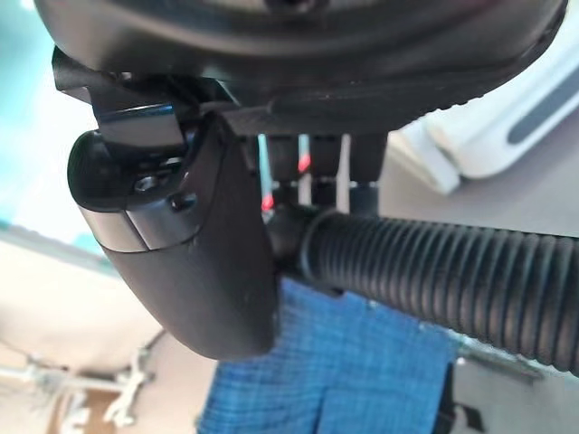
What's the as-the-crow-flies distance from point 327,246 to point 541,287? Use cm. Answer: 5.2 centimeters
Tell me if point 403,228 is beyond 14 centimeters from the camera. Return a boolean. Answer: false
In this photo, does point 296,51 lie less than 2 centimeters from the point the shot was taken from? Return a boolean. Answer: false
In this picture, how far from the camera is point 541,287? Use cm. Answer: 5.7 centimeters
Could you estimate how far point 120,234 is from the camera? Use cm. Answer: 5.7 centimeters
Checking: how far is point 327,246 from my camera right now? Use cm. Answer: 8.8 centimeters
